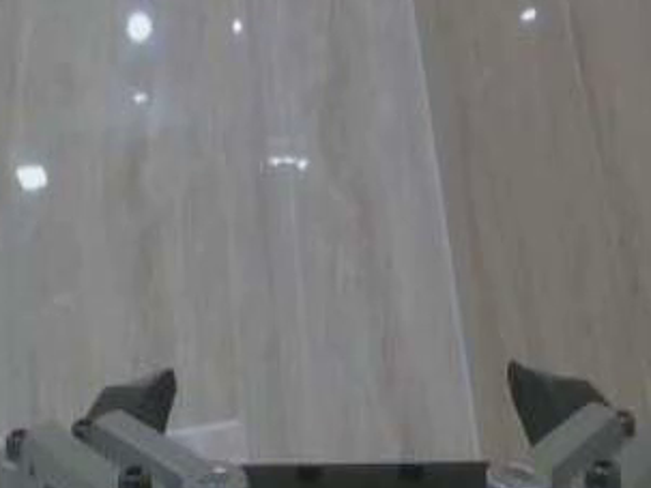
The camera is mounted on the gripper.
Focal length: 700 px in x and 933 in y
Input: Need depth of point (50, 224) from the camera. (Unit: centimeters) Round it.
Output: 58
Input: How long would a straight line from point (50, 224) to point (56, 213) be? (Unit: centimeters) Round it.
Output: 1
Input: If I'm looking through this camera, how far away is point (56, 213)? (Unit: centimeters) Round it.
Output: 58
